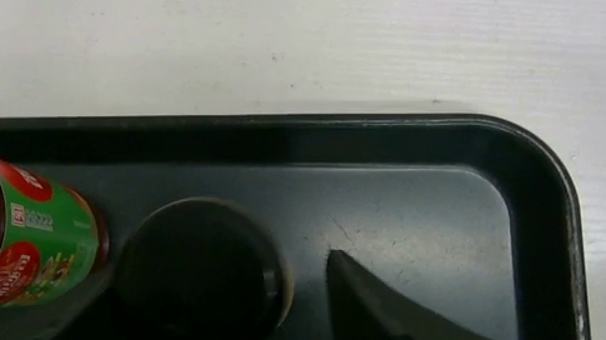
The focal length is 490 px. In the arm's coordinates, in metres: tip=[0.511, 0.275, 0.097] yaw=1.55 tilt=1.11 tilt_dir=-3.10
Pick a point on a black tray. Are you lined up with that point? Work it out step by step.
Black tray: pixel (456, 208)
Where the gripper would land, going straight down: (233, 264)
Gap right in the image ≈ 0.086 m
Gap up in the image ≈ 0.029 m
Image right, in the arm's axes = (cos(yaw), sin(yaw)) = (cos(1.55), sin(1.55)) = (0.021, 1.000)
Image up, in the arm's axes = (-sin(yaw), cos(yaw)) = (-1.000, 0.021)
Move = gap right × image right + gap up × image up = 0.086 × (0.021, 1.000) + 0.029 × (-1.000, 0.021) = (-0.027, 0.087) m
Goal = tip + move = (0.511, 0.275) + (-0.027, 0.087) = (0.484, 0.362) m
Distance to move = √((-0.027)² + 0.087²) = 0.091 m
Lined up (within 0.02 m)? 0.091 ≥ 0.02, so no
